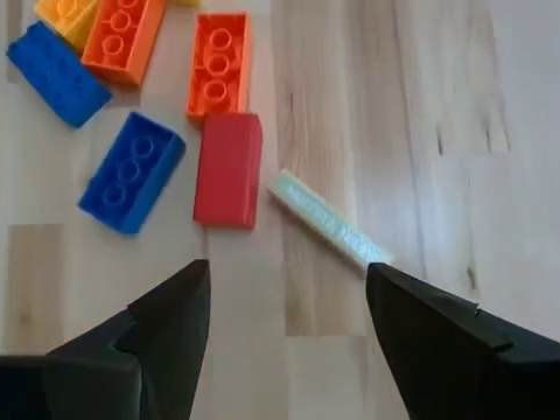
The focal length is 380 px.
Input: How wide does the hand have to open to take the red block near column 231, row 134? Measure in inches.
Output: 1.2 inches
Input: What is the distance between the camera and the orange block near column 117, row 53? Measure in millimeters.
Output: 226 millimeters
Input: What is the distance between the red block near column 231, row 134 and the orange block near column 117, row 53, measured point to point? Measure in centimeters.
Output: 9.2 centimeters
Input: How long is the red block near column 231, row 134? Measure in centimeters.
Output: 6.1 centimeters
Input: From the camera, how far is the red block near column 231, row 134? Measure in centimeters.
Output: 20.2 centimeters
